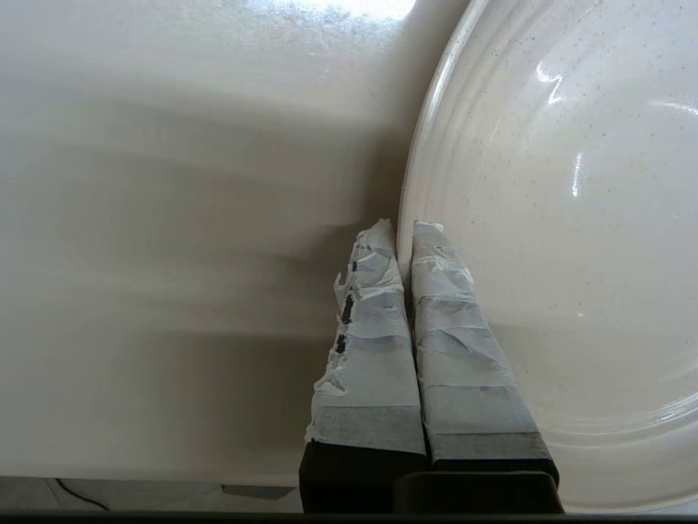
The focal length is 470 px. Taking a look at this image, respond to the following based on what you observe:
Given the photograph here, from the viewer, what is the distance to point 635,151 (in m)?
0.144

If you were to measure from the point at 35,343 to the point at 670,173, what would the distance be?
204 millimetres

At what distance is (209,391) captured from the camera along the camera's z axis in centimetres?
15.6

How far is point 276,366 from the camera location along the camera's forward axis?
15.5 cm

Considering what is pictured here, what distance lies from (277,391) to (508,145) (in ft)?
0.349

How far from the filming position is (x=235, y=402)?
0.158 m

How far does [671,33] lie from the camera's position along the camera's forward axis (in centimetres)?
12.9

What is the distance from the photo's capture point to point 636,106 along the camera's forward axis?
0.138 m

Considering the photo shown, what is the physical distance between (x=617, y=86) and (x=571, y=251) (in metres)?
0.051

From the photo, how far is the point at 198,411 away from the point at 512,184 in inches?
4.87

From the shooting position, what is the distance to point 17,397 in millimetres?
148

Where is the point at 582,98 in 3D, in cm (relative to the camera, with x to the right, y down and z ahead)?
(6.8, -4.7, 13.5)

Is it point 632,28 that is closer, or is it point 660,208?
point 632,28

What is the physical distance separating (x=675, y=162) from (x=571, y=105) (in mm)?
43

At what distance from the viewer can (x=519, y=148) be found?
13.6 cm

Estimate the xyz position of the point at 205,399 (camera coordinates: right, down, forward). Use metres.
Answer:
(-0.047, 0.045, 0.157)

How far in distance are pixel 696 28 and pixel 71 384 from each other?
21.3 centimetres

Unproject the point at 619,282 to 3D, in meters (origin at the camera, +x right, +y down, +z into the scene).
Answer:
(0.092, 0.007, 0.157)

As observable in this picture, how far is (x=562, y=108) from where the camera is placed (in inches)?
5.33
